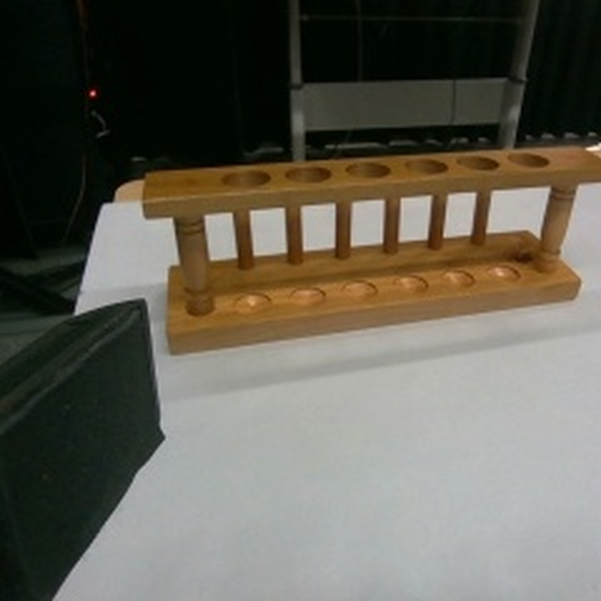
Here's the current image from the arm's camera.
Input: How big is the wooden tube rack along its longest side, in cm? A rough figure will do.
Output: 21cm
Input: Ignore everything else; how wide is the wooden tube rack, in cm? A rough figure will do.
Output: 9cm
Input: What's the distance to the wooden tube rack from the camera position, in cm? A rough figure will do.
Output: 30cm
